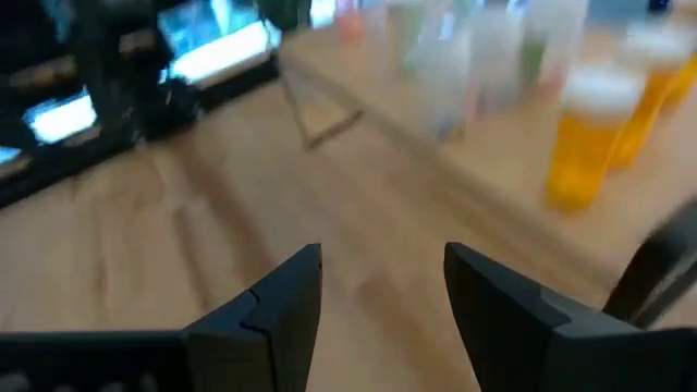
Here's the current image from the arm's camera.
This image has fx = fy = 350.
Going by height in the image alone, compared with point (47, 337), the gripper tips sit higher.
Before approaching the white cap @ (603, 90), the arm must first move 8.2 centimetres to the right and 4.7 centimetres up.
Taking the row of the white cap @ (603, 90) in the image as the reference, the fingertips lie below it.
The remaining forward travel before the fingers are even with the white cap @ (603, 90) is 4.0 centimetres.
